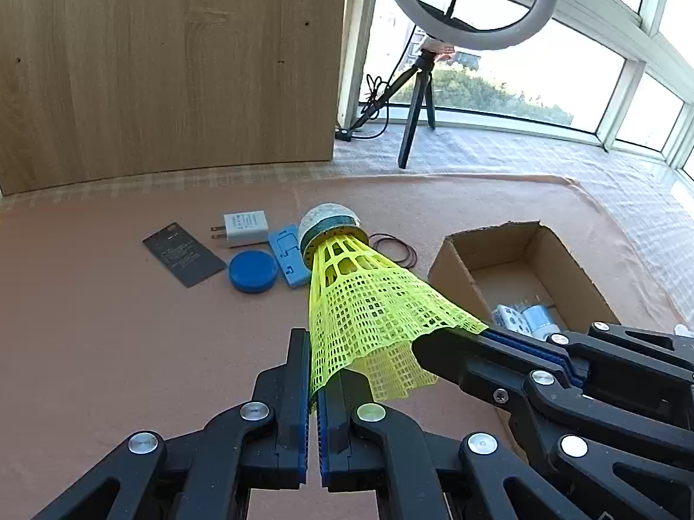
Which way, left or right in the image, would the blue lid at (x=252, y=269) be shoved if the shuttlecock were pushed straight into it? Left
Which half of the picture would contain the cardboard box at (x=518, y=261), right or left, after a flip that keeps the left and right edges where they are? Right
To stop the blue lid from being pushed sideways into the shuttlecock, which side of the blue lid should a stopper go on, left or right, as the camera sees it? Right
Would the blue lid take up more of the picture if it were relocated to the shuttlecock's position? Yes
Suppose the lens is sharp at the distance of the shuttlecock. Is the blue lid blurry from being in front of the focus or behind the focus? Behind the focus
